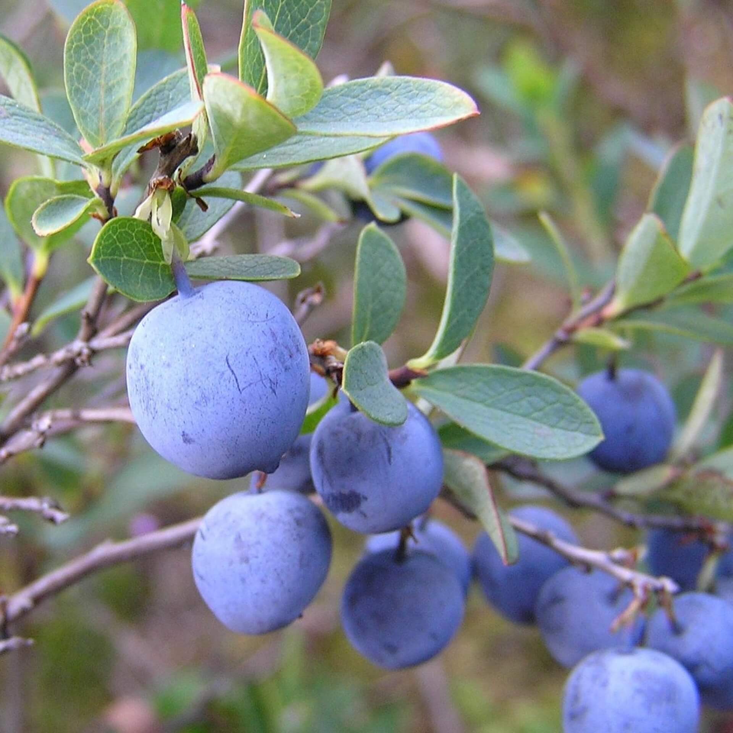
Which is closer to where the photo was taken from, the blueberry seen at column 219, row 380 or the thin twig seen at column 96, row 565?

blueberry

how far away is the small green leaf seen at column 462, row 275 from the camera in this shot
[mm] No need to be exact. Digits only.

75

